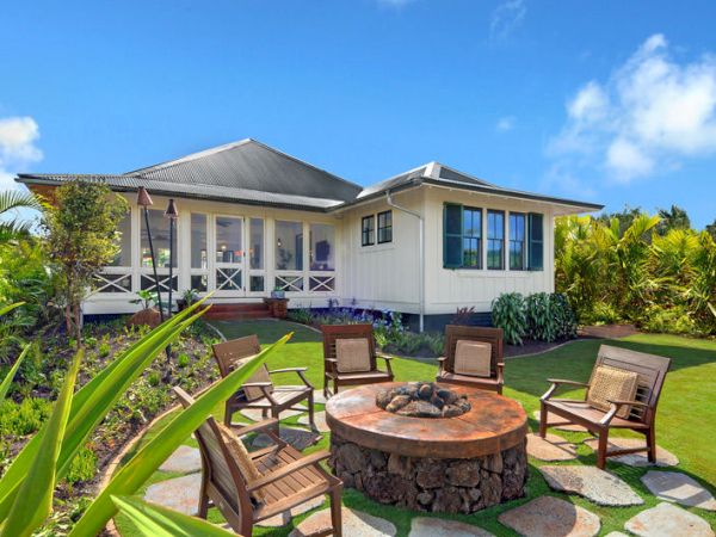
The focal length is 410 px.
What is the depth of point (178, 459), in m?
3.738
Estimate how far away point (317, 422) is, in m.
4.773
